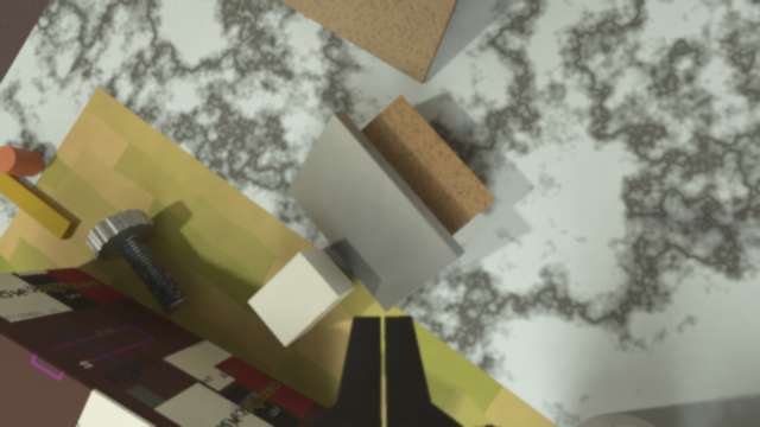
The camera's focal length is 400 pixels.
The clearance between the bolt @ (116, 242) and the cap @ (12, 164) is 0.091 m.
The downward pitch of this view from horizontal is 80°.
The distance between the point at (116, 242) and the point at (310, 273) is 0.135 m.
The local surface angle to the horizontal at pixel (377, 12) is 43°.
